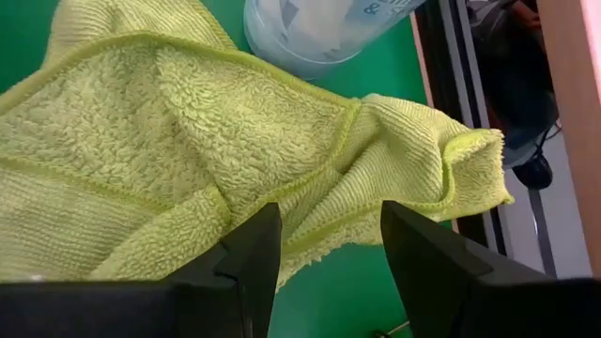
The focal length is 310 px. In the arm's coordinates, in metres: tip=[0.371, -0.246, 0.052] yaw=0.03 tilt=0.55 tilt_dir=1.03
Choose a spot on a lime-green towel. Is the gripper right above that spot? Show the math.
Lime-green towel: pixel (163, 134)
Where the gripper would land: (318, 218)
Gap right in the image ≈ -0.060 m
Gap up in the image ≈ 0.035 m
Image right, in the arm's axes = (cos(yaw), sin(yaw)) = (cos(0.03), sin(0.03)) = (1.000, 0.030)
Image up, in the arm's axes = (-sin(yaw), cos(yaw)) = (-0.030, 1.000)
Move = gap right × image right + gap up × image up = -0.060 × (1.000, 0.030) + 0.035 × (-0.030, 1.000) = (-0.061, 0.033) m
Goal = tip + move = (0.371, -0.246) + (-0.061, 0.033) = (0.310, -0.213) m
Distance to move = √((-0.061)² + 0.033²) = 0.069 m
Lined up (within 0.02 m)? 0.069 ≥ 0.02, so no
